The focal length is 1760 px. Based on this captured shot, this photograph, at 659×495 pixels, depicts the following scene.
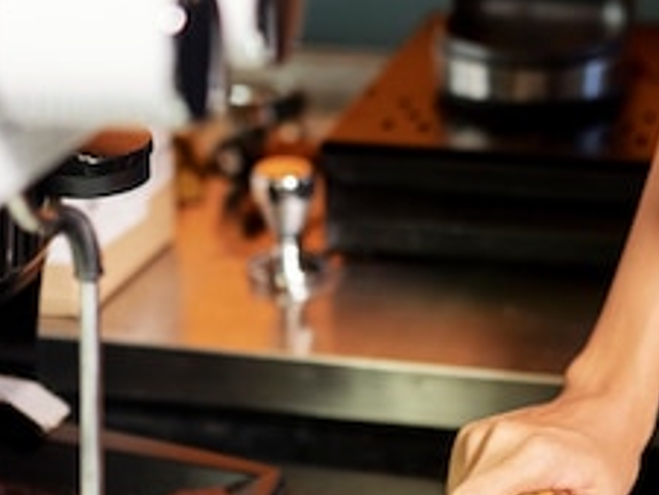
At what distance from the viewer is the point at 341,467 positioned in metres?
1.40

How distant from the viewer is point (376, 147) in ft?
4.96

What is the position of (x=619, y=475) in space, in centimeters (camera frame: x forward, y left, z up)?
(105, -17, -14)

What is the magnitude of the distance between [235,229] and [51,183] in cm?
89

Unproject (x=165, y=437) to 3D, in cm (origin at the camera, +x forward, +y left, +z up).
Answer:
(151, 14, -16)

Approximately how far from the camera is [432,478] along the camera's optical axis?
136 centimetres

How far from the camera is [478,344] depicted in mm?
1419

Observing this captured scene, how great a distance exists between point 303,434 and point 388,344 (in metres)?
0.11

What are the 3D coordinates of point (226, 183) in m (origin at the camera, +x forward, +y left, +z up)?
(1.76, 0.10, 0.06)

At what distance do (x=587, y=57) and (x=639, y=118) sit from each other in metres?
0.07

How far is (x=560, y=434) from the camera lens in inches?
40.9

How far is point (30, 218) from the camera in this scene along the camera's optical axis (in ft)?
2.43

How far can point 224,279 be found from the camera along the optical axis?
1.56 meters

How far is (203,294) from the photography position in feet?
5.05

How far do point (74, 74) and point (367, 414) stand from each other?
822mm

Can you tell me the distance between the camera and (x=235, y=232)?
1657 mm

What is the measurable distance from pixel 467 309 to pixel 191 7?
2.89 feet
